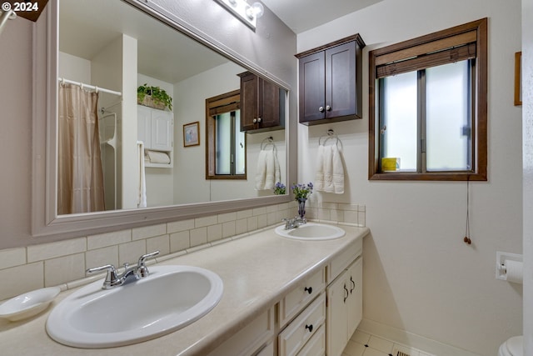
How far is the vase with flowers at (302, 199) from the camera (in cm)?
191.4
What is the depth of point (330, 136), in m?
1.957
